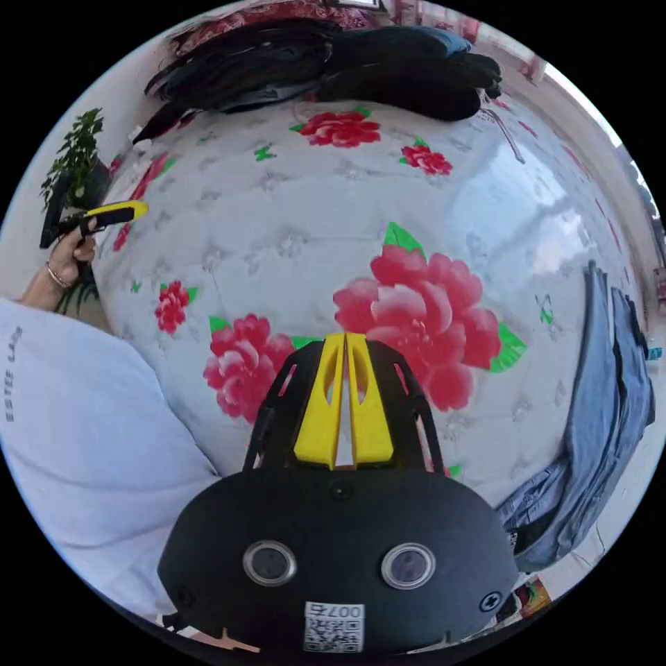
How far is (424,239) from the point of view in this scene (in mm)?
219

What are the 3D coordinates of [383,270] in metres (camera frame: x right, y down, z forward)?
(0.060, -0.081, 0.220)

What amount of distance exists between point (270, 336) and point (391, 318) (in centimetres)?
14.4

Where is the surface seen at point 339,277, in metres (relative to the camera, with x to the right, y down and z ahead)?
(0.008, -0.073, 0.224)

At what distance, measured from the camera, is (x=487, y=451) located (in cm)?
19.7

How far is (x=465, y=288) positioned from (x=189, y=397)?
41.6 cm

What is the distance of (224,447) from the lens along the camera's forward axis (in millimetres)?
230

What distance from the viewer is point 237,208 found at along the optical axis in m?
0.247

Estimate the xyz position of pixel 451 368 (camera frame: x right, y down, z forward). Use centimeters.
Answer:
(14.2, 3.6, 20.6)

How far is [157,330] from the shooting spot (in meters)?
0.247

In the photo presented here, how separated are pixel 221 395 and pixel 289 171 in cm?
36.2

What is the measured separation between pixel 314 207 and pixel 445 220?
0.608 ft

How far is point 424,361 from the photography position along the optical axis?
0.210 metres

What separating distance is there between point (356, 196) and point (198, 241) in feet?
0.848

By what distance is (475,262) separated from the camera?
0.693 ft

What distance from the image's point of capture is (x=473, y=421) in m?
0.200

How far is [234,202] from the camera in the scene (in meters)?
0.249

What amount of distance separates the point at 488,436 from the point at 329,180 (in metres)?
0.436
